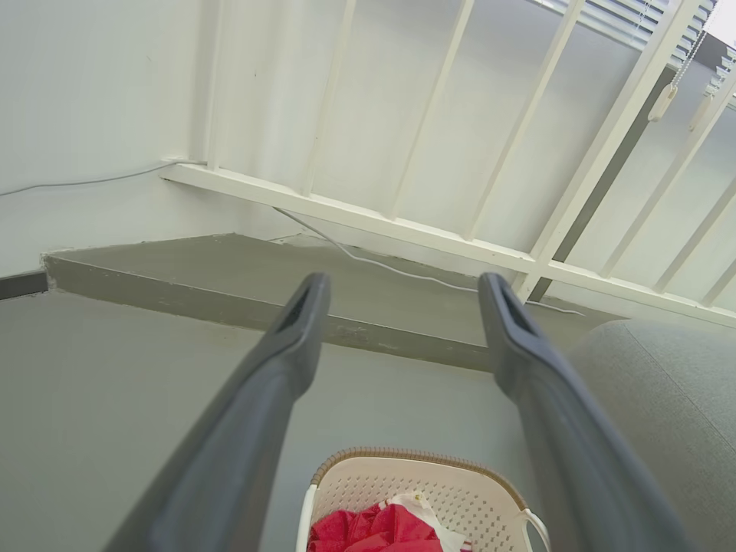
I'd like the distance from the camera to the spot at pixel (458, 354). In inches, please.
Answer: 32.2
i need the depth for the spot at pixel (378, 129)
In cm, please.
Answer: 90.3
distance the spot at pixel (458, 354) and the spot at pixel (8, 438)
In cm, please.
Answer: 73.9
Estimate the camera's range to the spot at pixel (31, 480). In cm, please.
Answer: 44.6
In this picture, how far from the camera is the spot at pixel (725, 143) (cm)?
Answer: 77.2
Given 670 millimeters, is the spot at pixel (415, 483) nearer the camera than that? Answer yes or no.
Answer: yes
